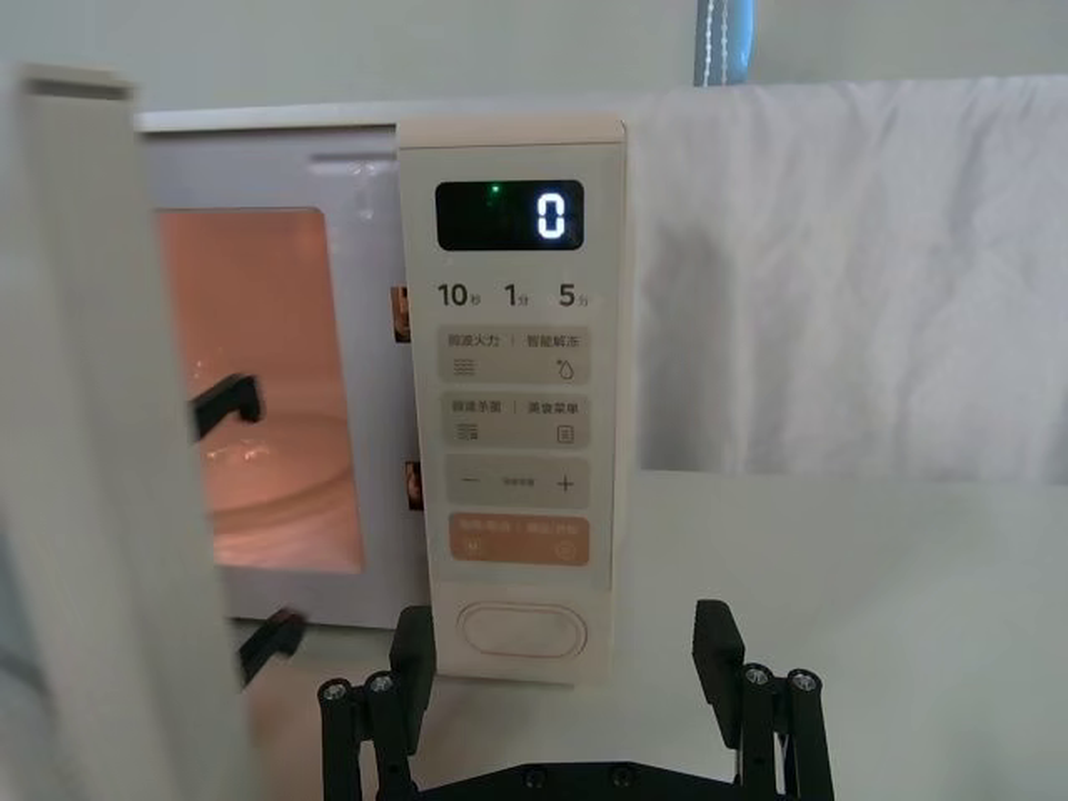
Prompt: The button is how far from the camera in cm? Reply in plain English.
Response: The button is at a depth of 29.5 centimeters.

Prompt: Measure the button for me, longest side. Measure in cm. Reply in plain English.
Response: The span of the button along its longest direction is 5.8 centimeters.

